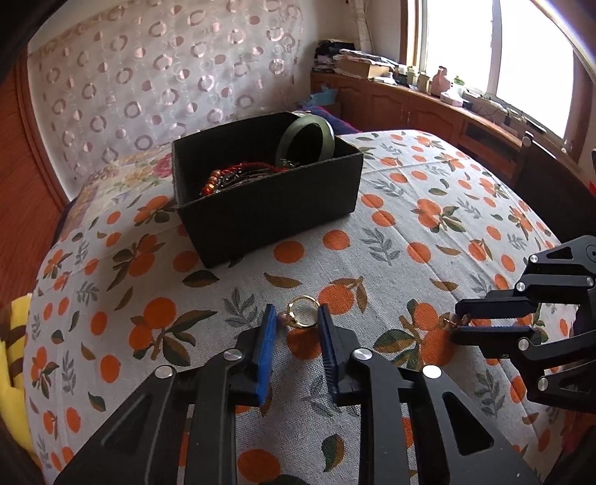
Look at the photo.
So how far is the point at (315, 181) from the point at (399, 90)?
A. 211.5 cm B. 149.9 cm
B

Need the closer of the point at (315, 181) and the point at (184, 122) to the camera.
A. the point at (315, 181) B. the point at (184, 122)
A

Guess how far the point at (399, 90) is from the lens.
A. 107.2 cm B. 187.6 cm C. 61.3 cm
A

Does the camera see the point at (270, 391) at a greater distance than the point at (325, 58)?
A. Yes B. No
B

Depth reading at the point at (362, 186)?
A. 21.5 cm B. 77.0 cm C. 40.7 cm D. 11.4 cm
A

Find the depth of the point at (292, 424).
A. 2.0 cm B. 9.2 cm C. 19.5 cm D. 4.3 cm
B

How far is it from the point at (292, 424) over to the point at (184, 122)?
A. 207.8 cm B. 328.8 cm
A

